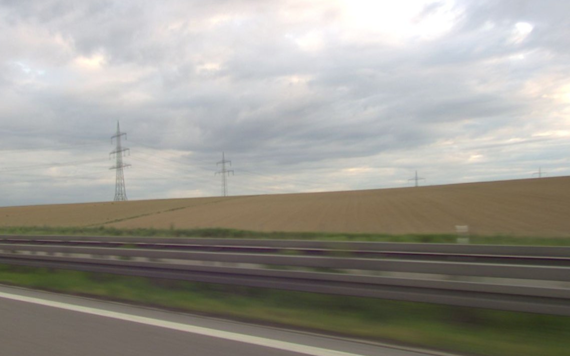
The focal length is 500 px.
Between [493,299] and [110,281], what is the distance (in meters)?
7.82

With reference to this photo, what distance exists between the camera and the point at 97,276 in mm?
11386

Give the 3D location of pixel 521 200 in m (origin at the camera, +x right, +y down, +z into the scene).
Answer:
(29.72, 3.02, 69.65)

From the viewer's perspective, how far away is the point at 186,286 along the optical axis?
9398 mm

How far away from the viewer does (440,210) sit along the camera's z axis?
64594mm

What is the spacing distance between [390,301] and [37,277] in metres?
8.68

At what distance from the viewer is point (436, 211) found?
207 feet

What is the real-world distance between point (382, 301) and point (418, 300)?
85 cm

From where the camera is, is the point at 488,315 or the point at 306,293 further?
the point at 306,293

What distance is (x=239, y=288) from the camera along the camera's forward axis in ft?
30.5

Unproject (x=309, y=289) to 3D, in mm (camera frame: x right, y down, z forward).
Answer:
(363, 1679, 7749)

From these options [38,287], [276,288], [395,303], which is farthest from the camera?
[38,287]

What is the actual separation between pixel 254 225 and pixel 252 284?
5466cm

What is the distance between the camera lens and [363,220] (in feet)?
195

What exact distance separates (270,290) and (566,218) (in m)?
46.2

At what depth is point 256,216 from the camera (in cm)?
7840

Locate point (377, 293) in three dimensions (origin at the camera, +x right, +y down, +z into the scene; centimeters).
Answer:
(126, 158, 715)

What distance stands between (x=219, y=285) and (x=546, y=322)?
17.3 ft

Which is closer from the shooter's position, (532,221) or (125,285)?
(125,285)

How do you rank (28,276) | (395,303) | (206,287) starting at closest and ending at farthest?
(395,303)
(206,287)
(28,276)

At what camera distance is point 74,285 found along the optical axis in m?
10.2

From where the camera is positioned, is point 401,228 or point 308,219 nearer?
point 401,228

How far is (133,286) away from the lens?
10.1 meters
